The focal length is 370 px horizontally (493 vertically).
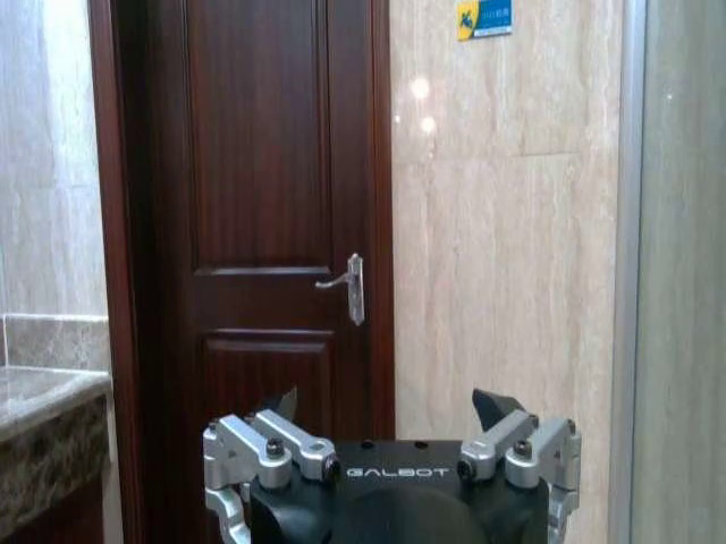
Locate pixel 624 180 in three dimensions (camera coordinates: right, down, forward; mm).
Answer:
(522, -144, 739)

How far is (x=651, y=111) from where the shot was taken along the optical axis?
2.252ft

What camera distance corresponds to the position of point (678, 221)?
68.1cm

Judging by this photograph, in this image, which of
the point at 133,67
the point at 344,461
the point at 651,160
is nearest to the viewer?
the point at 344,461

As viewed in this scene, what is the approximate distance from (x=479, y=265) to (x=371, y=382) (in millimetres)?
320

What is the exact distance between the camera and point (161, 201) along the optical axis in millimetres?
1080

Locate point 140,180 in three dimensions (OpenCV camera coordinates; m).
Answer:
(-0.630, -0.202, 1.037)

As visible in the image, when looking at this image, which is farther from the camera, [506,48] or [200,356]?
[200,356]

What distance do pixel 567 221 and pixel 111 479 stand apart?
1.31 meters

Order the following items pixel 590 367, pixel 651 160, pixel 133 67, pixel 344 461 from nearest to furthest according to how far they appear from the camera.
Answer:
pixel 344 461
pixel 651 160
pixel 590 367
pixel 133 67

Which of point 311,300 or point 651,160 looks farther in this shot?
point 311,300

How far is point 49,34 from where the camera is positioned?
1017mm

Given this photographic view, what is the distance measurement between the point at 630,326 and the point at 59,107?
146.8cm

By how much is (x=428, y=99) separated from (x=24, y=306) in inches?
47.91

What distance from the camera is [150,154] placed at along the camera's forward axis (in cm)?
106.7

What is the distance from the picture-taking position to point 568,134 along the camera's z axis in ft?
2.55

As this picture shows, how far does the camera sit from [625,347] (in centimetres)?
74.5

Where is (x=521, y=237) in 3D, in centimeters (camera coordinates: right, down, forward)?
(34.2, -6.4, 80.8)

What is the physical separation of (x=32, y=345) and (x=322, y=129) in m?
0.96

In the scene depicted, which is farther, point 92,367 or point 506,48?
point 92,367

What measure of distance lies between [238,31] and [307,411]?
0.81 metres

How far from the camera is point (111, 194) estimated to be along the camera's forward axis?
0.98m

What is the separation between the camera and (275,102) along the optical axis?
99.7cm
